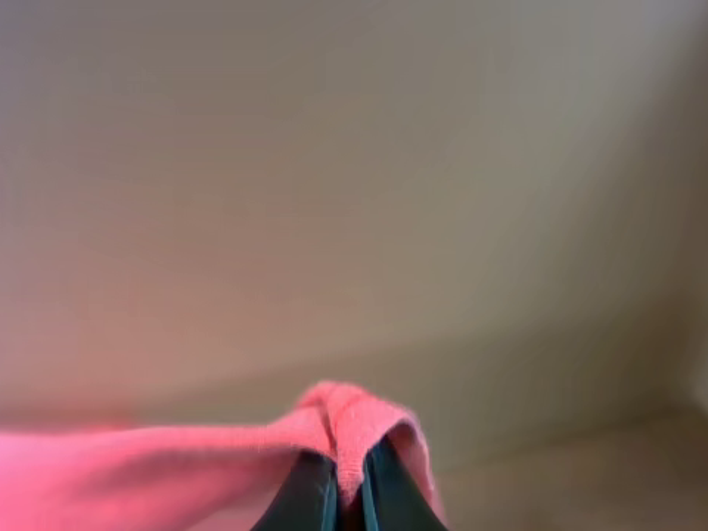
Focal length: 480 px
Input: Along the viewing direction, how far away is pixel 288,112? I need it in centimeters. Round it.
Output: 39
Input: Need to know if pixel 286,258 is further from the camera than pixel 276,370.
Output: No
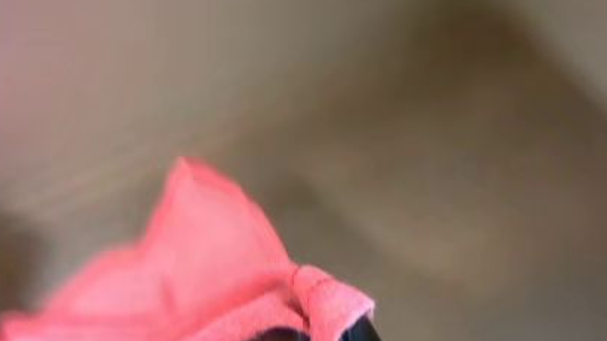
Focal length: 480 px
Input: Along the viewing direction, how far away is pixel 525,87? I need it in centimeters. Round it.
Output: 60
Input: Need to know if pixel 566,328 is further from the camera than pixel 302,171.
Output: No
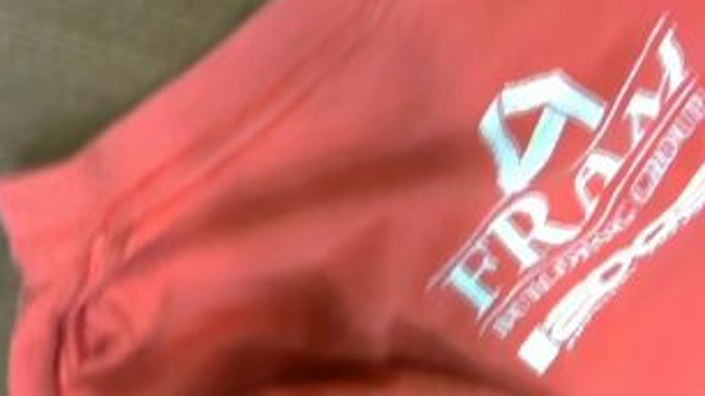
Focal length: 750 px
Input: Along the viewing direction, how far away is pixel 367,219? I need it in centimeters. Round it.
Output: 21
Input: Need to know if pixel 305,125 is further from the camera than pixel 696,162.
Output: No
